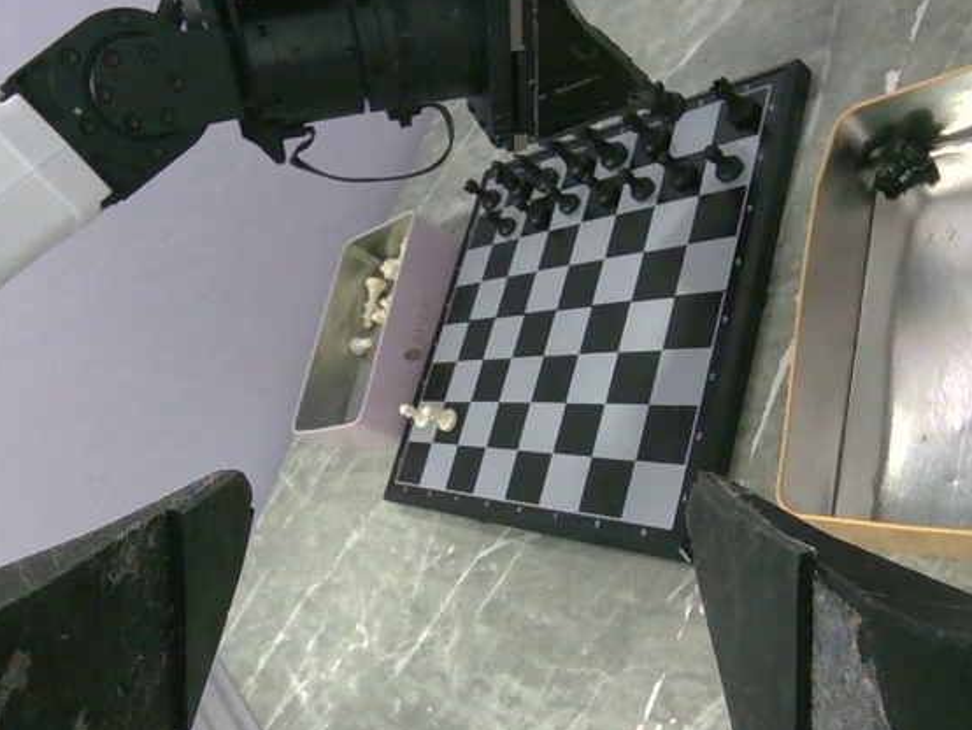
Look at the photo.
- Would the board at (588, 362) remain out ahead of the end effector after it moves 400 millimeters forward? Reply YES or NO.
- NO.
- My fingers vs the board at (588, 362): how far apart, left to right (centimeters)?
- 6.0 centimeters right.
